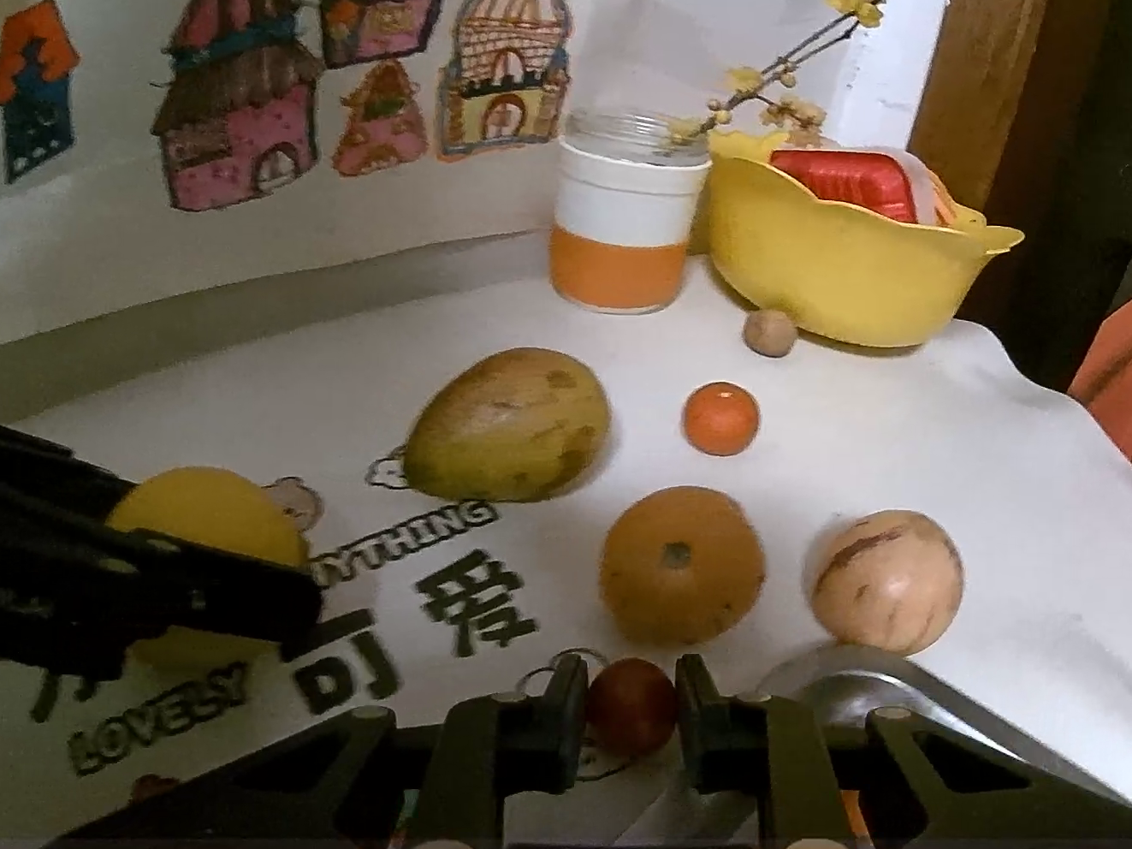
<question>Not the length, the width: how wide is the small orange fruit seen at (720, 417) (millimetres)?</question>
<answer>32mm.</answer>
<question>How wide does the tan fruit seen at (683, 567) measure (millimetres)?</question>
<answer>47mm.</answer>
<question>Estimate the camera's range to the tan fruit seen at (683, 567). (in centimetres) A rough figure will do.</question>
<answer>17cm.</answer>
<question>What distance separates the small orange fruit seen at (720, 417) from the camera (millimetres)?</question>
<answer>258mm.</answer>
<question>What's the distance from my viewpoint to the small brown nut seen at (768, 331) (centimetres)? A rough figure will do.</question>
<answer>33cm.</answer>
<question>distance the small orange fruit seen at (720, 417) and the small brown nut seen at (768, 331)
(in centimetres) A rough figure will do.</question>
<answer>10cm.</answer>
